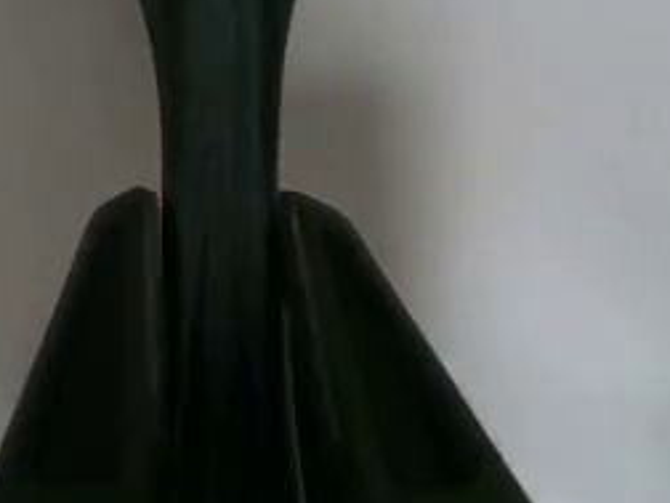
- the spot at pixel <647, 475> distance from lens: 200 mm
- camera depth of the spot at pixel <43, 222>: 165 mm
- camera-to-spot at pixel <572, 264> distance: 192 mm
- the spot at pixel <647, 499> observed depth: 201 mm
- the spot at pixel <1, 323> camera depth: 170 mm
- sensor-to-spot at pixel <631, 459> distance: 200 mm
